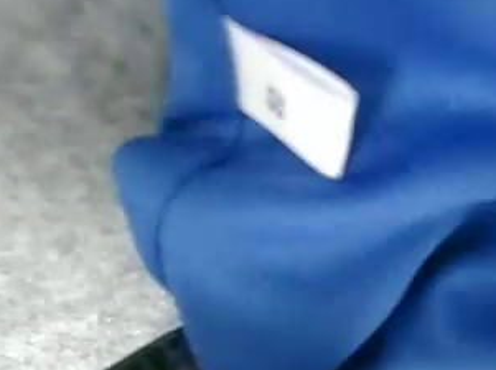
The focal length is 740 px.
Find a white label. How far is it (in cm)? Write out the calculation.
Location: (290, 97)
Opposite edges: (229, 44), (349, 142)
Apparent size = sqrt((349 - 229)**2 + (142 - 44)**2) = 155 px
Actual size ~ 1.8 cm
Distance from the camera = focal length * actual size / apparent size = 740 * 1.8 / 155 = 8.6 cm
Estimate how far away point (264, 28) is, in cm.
8.5
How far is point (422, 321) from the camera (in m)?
0.11
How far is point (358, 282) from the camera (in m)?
0.10
